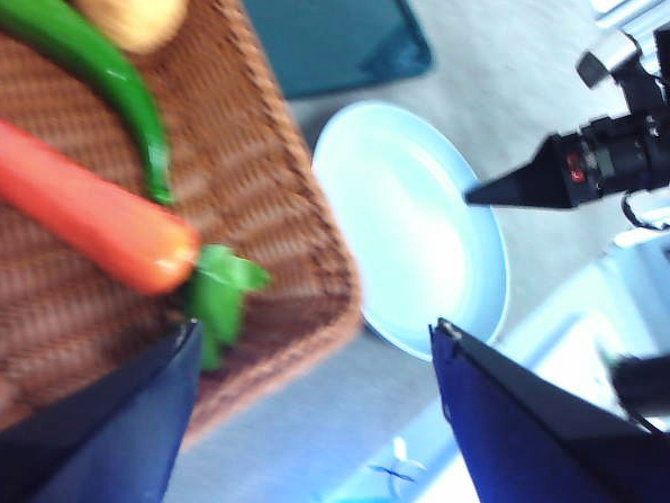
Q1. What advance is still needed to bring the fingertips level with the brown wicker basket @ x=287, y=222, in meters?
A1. 0.16 meters.

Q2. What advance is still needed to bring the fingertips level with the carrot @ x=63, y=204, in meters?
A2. 0.10 meters.

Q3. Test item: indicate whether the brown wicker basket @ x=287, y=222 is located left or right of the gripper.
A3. That's left.

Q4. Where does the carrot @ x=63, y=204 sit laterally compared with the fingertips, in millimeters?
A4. Best guess: 113 millimeters to the left.

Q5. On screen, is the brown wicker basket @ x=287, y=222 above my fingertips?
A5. Yes.

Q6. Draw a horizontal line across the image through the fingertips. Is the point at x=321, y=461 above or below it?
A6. In the image, the point at x=321, y=461 is below the fingertips.

